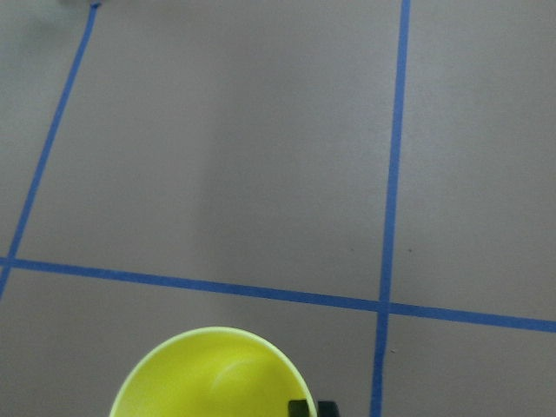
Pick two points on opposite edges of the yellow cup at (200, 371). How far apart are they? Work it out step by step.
Physical span ≈ 7.0 cm
Edge pixels: (131, 371), (298, 371)
Span in the image = 298 − 131 = 167 px
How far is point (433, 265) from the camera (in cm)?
38.1
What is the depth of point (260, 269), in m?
0.398
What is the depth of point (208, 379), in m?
0.202
